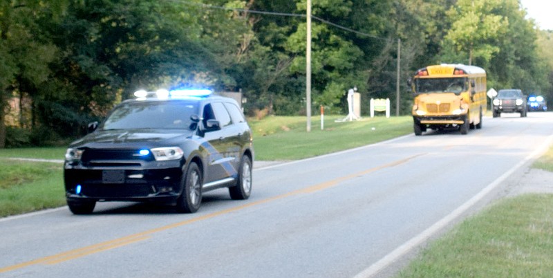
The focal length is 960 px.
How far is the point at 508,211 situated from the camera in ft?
43.2

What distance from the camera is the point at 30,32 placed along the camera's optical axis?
1490 inches

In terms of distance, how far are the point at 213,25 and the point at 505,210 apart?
139 ft

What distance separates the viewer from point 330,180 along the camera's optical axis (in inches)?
781

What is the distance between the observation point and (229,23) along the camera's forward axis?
184 feet

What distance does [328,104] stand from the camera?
2712 inches

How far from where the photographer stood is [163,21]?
132ft

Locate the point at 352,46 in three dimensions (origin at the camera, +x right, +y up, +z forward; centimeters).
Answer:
(558, 674, 6988)

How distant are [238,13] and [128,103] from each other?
49.7m

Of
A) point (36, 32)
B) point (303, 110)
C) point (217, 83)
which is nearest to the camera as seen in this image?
point (36, 32)

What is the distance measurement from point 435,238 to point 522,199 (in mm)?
4275

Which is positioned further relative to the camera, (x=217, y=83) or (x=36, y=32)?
(x=217, y=83)

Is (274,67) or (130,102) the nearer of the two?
(130,102)

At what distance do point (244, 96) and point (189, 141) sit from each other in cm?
4106

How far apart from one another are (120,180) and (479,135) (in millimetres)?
26211

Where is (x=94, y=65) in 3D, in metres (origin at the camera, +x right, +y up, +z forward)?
(-7.39, 2.99, 38.81)

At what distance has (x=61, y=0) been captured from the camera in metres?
23.8

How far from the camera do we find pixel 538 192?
54.6ft

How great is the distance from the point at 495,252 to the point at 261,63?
168ft

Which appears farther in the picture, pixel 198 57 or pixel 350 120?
pixel 350 120

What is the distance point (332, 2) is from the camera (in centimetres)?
6662

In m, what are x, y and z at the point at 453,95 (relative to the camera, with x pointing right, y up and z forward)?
(7.13, 1.74, 38.62)

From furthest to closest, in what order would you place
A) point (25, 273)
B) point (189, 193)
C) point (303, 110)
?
1. point (303, 110)
2. point (189, 193)
3. point (25, 273)
